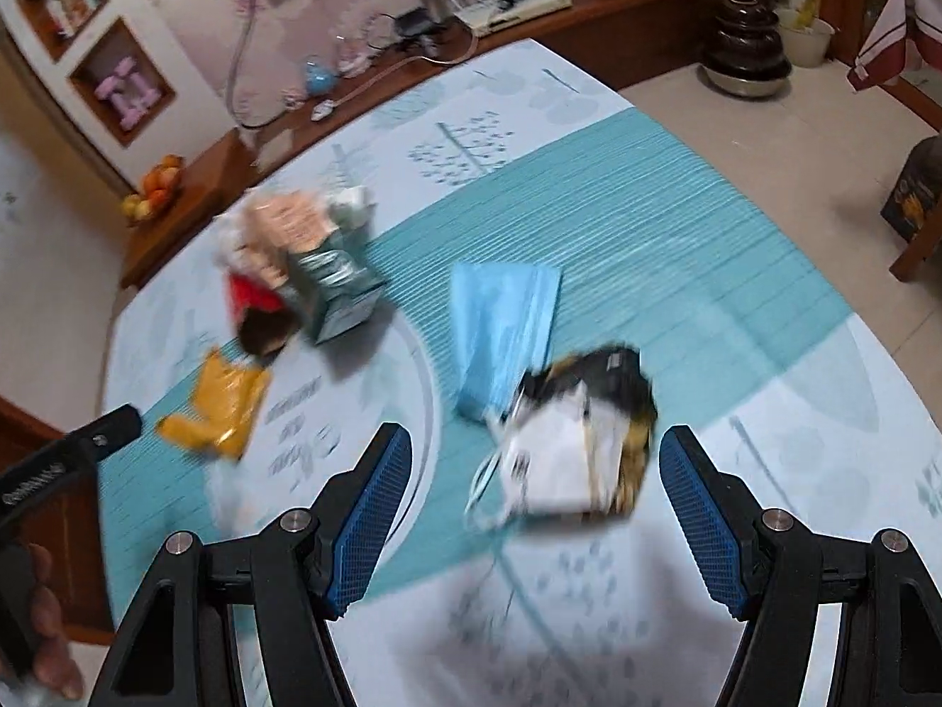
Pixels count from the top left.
Compared with the yellow wrapper at (x=222, y=406), which side is the face mask at (x=502, y=321) on in the image, left or right?
right
Based on the photo, is the face mask at (x=502, y=321) narrow enough to grip with fingers that open to 3 centimetres?
no
